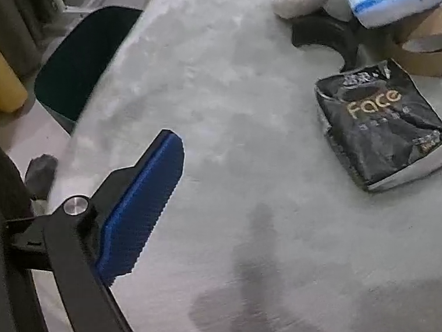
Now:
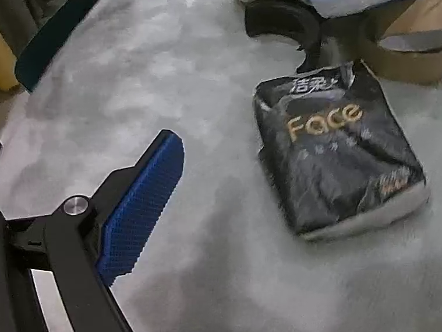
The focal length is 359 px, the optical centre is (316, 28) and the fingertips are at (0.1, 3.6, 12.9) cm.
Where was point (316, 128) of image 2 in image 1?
[369, 108]
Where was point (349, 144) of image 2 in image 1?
[395, 118]
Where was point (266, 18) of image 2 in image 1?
[309, 31]
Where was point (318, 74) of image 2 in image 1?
[362, 71]
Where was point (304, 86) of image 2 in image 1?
[353, 80]
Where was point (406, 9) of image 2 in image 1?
[425, 18]
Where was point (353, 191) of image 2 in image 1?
[403, 149]
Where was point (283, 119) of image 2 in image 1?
[343, 105]
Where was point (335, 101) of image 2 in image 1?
[380, 88]
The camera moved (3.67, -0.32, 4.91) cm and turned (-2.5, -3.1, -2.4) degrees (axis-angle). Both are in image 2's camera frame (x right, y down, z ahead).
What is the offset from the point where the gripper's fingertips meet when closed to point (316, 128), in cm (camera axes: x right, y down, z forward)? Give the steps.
Same point in image 1: (369, 108)
Lens distortion: small
Without the rotation = (369, 108) rotated by (2.5, 3.1, 2.4) degrees = (385, 95)
Parallax in x = 385 − 316 = 69 px
Pixels from centre = 385 − 316 = 69 px
Depth = (focal length × move right − pixels from centre × move ahead) ÷ parallax = (359 × 3.67 − 69 × 4.91) ÷ 69 = (1317.53 − 338.79) ÷ 69 = 978.74 ÷ 69 = 14.2 cm
Right of the camera = (x − centre x) × depth ÷ focal length = (316 − 316) × 14.2 ÷ 359 = 0.0 cm
Down from the camera = (y − centre y) × depth ÷ focal length = (128 − 28) × 14.2 ÷ 359 = 4.0 cm
From the fingertips = (right, down, depth) − fingertips = (0.0, 4.0, 14.2) − (0.1, 3.6, 12.9) = (-0.1, 0.4, 1.3) cm
Between the fingers? maybe
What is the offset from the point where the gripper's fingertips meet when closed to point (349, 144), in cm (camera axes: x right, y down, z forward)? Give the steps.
Same point in image 1: (395, 118)
Lens distortion: small
Without the rotation = (395, 118) rotated by (2.5, 3.1, 2.4) degrees = (411, 106)
Parallax in x = 411 − 349 = 62 px
Pixels from centre = 411 − 316 = 95 px
Depth = (focal length × move right − pixels from centre × move ahead) ÷ parallax = (359 × 3.67 − 95 × 4.91) ÷ 62 = (1317.53 − 466.45) ÷ 62 = 851.08 ÷ 62 = 13.7 cm
Right of the camera ≈ 1.3 cm
Down from the camera ≈ 4.7 cm
From the fingertips = (right, down, depth) − fingertips = (1.3, 4.7, 13.7) − (0.1, 3.6, 12.9) = (1.2, 1.1, 0.8) cm
Between the fingers? maybe
